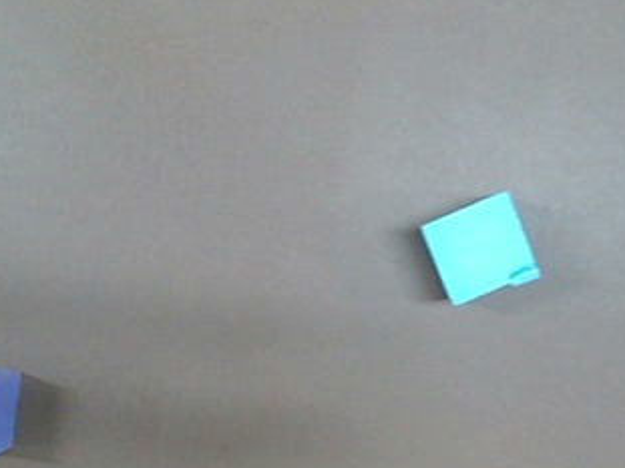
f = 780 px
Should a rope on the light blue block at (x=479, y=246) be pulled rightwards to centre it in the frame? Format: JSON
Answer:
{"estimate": "no"}
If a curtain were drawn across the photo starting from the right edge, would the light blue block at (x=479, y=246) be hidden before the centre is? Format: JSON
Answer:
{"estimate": "yes"}
